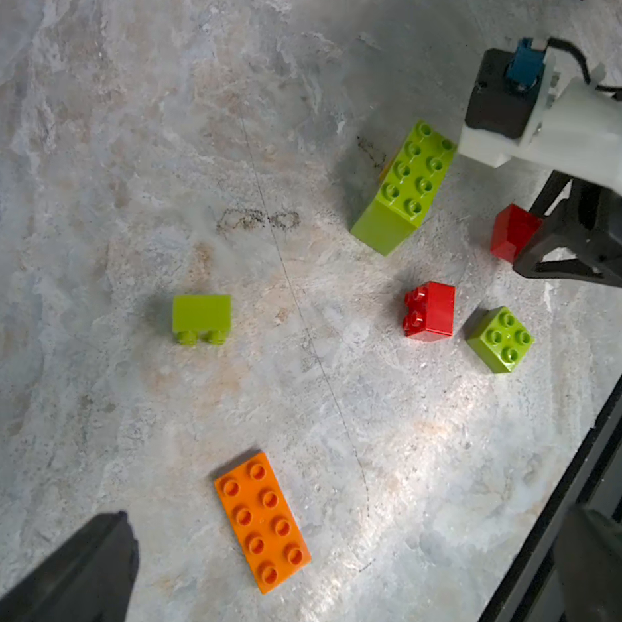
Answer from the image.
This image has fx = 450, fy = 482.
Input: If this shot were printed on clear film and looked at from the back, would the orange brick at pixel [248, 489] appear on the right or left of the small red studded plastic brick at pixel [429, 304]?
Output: Right
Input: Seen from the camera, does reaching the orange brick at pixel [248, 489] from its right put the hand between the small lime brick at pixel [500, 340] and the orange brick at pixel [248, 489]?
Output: Yes
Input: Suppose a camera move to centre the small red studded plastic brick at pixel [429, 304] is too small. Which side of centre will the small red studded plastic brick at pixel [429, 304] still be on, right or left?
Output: Right
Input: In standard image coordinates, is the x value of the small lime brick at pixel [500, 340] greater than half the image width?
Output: Yes
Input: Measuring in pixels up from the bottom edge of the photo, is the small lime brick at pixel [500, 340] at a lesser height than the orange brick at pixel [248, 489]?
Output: No
